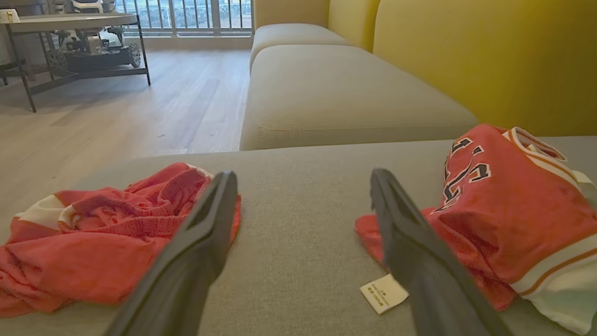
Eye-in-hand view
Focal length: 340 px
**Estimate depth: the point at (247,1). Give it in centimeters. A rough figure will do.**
360

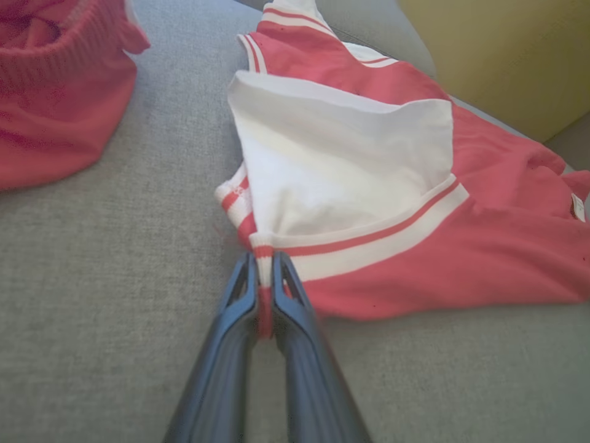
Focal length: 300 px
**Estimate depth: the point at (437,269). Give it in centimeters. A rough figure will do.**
16

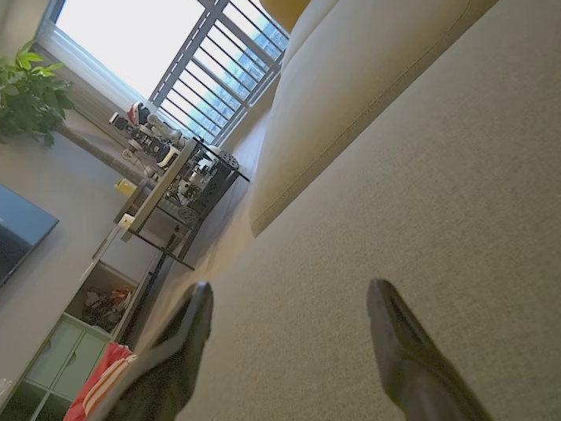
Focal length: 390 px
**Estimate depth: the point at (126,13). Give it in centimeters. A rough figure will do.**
381

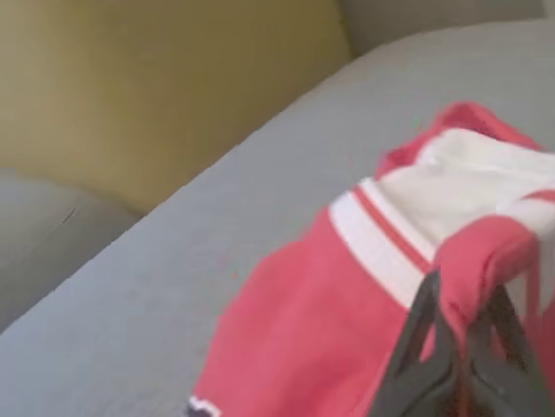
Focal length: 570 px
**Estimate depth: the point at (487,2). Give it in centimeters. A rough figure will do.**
63

